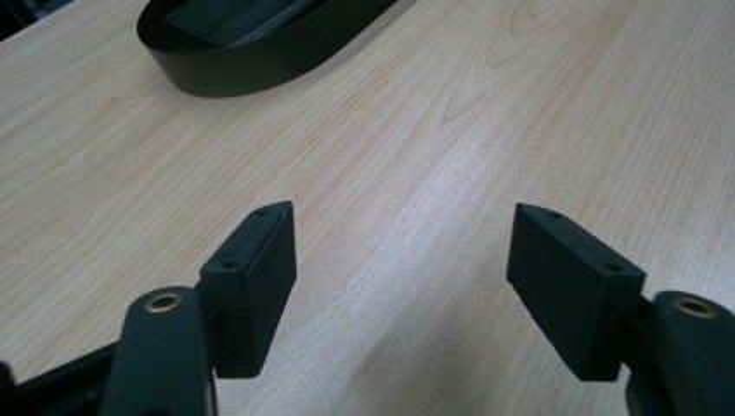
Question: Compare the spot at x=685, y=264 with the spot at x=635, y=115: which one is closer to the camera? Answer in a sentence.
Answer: That would be the spot at x=685, y=264.

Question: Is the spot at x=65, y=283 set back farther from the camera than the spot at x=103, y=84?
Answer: no

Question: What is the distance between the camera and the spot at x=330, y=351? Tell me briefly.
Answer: Close to 12.8 centimeters.

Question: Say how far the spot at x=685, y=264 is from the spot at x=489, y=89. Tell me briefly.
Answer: About 11.2 centimeters.

